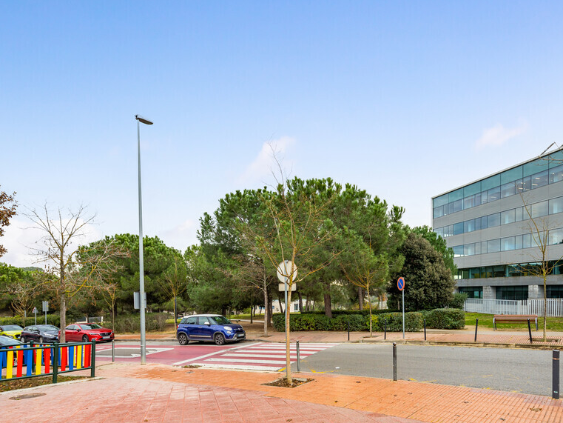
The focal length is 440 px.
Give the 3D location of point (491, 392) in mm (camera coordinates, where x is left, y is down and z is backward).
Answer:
(-4216, 3638, -8640)

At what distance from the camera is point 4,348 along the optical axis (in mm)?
10839

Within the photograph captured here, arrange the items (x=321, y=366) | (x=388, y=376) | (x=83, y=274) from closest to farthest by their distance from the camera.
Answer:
(x=388, y=376) < (x=321, y=366) < (x=83, y=274)

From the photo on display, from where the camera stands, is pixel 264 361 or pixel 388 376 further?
pixel 264 361

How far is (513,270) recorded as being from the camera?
4360 cm

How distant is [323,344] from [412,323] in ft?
20.4

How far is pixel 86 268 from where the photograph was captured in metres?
23.6

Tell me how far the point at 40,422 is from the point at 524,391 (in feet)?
30.1

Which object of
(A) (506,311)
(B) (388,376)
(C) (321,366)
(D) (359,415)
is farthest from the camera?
(A) (506,311)

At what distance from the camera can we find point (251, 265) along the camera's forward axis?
27.0 meters

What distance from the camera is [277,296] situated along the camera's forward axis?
32.6m

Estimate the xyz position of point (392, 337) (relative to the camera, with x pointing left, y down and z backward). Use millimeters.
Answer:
(-5389, 6107, -21002)

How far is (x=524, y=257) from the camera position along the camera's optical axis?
41970 mm

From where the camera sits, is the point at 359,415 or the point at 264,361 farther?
the point at 264,361

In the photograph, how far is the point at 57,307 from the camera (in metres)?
45.1

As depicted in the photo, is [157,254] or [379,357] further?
[157,254]

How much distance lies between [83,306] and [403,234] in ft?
102

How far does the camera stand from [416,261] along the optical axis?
101 ft

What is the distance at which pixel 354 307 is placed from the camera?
52.9 metres

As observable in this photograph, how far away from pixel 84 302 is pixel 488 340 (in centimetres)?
3349

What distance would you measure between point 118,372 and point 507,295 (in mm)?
43307

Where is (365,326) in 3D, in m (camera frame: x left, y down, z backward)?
(-4.89, 6.64, -25.09)

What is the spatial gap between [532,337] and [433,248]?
13.9 m
